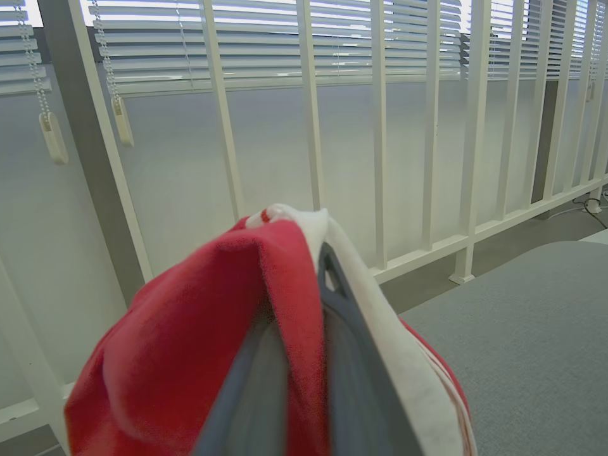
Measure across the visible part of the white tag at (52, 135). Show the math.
Physical size ≈ 8.1 cm
Edges: (46, 116), (61, 164)
Apparent size = √((61 - 46)² + (164 - 116)²) = 50 px
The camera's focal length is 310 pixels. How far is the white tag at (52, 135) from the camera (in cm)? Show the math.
Distance from the camera = focal length · physical size / apparent size = 310 · 8.1 / 50 = 50.2 cm
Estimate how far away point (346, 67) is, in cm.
73.7
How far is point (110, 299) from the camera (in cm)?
67.9
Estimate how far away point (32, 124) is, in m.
0.527
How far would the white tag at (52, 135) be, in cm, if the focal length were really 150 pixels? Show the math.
Distance from the camera = focal length · physical size / apparent size = 150 · 8.1 / 50 = 24.3 cm
